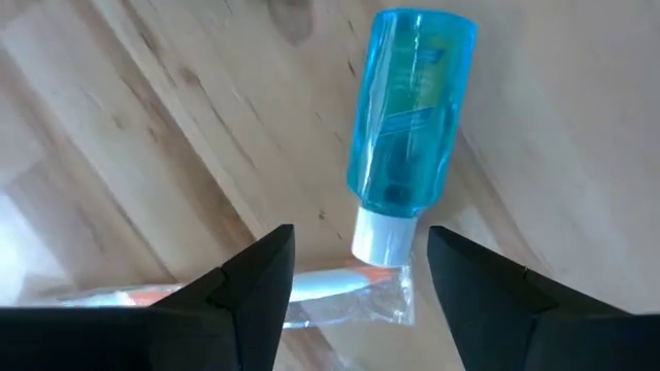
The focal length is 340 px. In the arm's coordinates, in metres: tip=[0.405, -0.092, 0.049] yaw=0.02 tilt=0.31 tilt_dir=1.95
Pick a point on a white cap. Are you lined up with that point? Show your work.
White cap: at (384, 235)
Where the gripper would land: (364, 236)
Offset right in the picture ≈ 0.007 m
Offset up in the picture ≈ 0.001 m
Picture right, in the arm's axes = (cos(yaw), sin(yaw)) = (cos(0.02), sin(0.02)) = (1.000, 0.020)
Picture up, in the arm's axes = (-sin(yaw), cos(yaw)) = (-0.020, 1.000)
Move = offset right × picture right + offset up × picture up = 0.007 × (1.000, 0.020) + 0.001 × (-0.020, 1.000) = (0.007, 0.001) m
Target = tip + move = (0.405, -0.092) + (0.007, 0.001) = (0.412, -0.091) m
Distance to move = √(0.007² + 0.001²) = 0.007 m
Lined up (within 0.02 m)? 0.007 < 0.02, so yes
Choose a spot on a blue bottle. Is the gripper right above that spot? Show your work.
Blue bottle: at (423, 39)
Where the gripper would land: (364, 236)
Offset right in the picture ≈ 0.019 m
Offset up in the picture ≈ 0.069 m
Picture right, in the arm's axes = (cos(yaw), sin(yaw)) = (cos(0.02), sin(0.02)) = (1.000, 0.020)
Picture up, in the arm's axes = (-sin(yaw), cos(yaw)) = (-0.020, 1.000)
Move = offset right × picture right + offset up × picture up = 0.019 × (1.000, 0.020) + 0.069 × (-0.020, 1.000) = (0.018, 0.069) m
Target = tip + move = (0.405, -0.092) + (0.018, 0.069) = (0.423, -0.023) m
Distance to move = √(0.018² + 0.069²) = 0.071 m
Lined up (within 0.02 m)? 0.071 ≥ 0.02, so no
